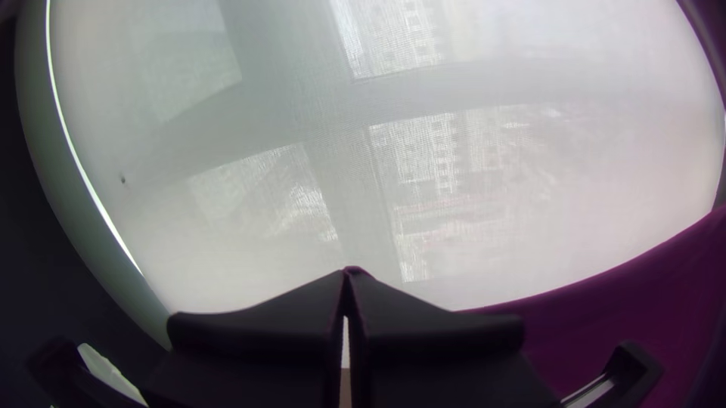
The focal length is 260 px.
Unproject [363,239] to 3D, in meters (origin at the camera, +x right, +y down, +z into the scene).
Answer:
(0.026, 0.043, 0.364)

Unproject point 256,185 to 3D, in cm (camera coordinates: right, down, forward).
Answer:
(-11.5, -3.1, 32.8)

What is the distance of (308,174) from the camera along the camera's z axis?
31.5 centimetres

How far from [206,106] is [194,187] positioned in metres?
0.125

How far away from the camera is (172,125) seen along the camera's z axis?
28.7 cm

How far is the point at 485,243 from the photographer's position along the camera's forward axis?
348mm

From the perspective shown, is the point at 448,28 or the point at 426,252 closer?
the point at 448,28

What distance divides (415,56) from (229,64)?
0.677 feet

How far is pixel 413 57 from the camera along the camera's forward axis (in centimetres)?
23.4

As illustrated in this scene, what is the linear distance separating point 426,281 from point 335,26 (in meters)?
0.379

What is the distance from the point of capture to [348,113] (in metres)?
0.273

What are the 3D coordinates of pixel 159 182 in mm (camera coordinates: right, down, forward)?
(-295, -43, 340)

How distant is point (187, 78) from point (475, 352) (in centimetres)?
36.2

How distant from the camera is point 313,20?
217 mm

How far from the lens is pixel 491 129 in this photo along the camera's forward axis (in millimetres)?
267

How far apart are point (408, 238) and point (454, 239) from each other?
6.9 cm

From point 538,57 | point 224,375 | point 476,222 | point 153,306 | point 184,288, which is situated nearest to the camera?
point 224,375

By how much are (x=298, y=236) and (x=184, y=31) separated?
12.82 inches

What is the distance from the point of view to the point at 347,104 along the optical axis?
26.7 centimetres

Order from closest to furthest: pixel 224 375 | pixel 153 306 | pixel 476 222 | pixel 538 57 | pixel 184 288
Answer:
1. pixel 224 375
2. pixel 538 57
3. pixel 476 222
4. pixel 184 288
5. pixel 153 306

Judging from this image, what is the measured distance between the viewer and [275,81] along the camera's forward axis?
25.5cm

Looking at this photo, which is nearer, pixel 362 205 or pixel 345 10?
pixel 345 10

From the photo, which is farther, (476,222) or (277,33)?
(476,222)
